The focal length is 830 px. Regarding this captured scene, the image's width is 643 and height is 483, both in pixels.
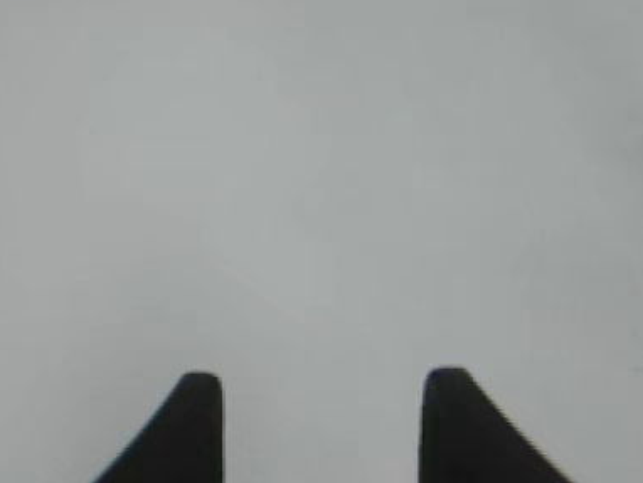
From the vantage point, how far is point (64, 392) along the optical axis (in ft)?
1.192

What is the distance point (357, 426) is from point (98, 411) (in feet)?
0.361

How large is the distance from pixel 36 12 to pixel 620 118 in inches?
15.63

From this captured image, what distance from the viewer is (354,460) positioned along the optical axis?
0.343m

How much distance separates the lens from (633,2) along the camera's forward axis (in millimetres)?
577

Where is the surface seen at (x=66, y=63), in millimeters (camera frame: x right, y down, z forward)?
(-166, -116, 532)

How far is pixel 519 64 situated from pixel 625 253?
0.163 meters

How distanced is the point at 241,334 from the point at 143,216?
0.313 feet

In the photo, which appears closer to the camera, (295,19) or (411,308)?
(411,308)

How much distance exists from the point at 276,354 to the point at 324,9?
29.3cm

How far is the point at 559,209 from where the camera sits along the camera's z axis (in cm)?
44.1

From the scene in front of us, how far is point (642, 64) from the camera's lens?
0.528 m

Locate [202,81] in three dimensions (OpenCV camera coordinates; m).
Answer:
(-0.075, -0.101, 0.518)

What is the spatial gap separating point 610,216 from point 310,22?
245mm

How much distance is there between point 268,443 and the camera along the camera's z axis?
1.139 feet

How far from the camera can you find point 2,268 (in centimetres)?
41.2

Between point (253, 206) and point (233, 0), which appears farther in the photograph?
point (233, 0)

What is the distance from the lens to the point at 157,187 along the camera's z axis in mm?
453

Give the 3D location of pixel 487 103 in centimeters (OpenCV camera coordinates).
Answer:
(10.1, -8.4, 50.2)

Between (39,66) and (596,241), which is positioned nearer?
(596,241)

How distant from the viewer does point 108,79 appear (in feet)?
1.704
